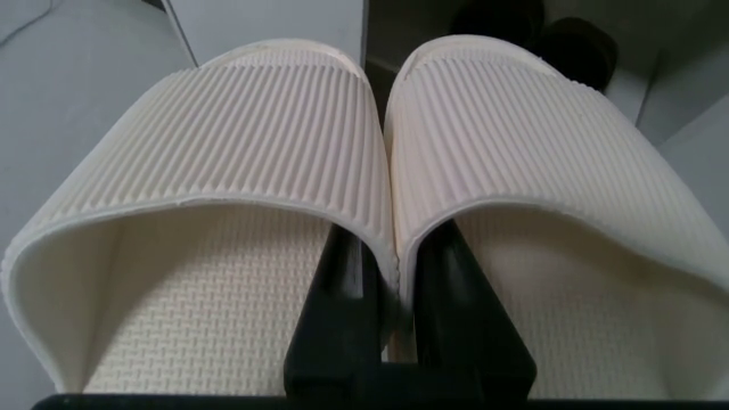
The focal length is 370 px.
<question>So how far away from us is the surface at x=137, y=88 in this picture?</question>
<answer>90.3 cm</answer>
